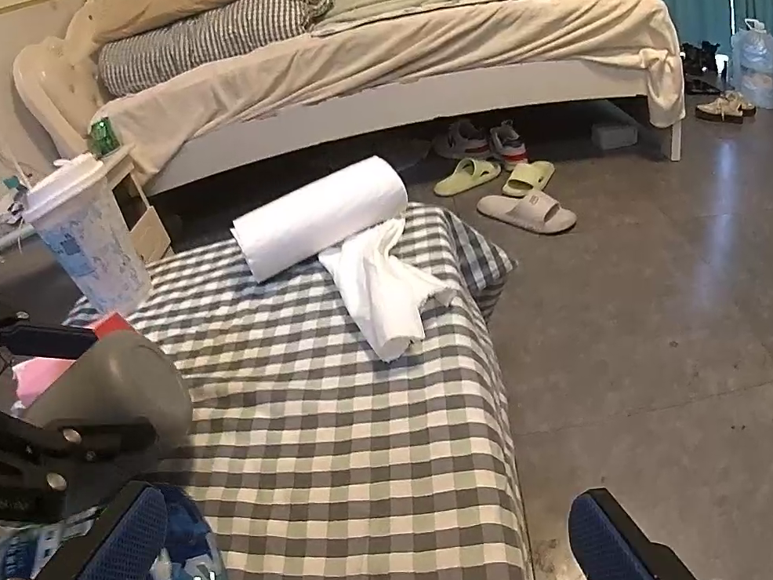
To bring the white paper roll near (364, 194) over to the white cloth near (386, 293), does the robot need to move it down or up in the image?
down
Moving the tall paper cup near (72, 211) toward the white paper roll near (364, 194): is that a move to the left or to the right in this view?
right
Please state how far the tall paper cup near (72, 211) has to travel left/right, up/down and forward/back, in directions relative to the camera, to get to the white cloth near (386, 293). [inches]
right 9.8 inches, down 3.1 inches and back 1.7 inches
